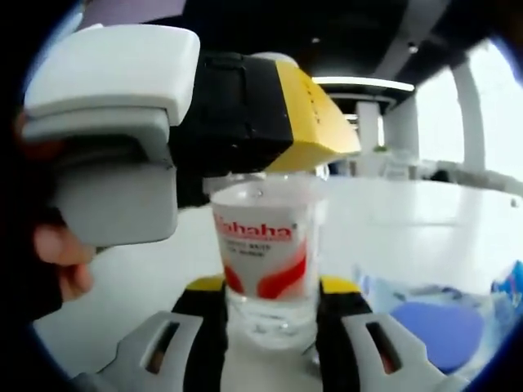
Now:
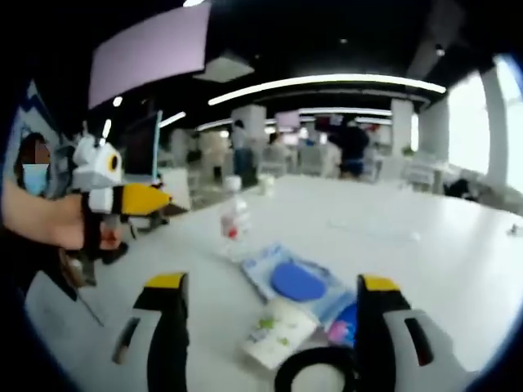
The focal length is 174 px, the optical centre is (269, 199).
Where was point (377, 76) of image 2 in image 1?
[345, 78]
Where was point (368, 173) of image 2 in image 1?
[342, 174]
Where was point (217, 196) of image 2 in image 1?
hidden
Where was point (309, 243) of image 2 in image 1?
[386, 255]
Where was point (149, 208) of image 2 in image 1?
moved
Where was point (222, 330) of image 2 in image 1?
out of view
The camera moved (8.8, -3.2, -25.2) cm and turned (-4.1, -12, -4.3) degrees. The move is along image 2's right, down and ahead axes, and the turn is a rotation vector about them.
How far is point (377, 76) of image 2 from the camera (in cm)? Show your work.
In image 1: (345, 78)
Lens distortion: too large to triangulate
Estimated depth ≈ 261.8 cm
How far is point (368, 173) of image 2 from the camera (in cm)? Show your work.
In image 1: (342, 174)
Lens distortion: too large to triangulate
Estimated depth ≈ 237.8 cm
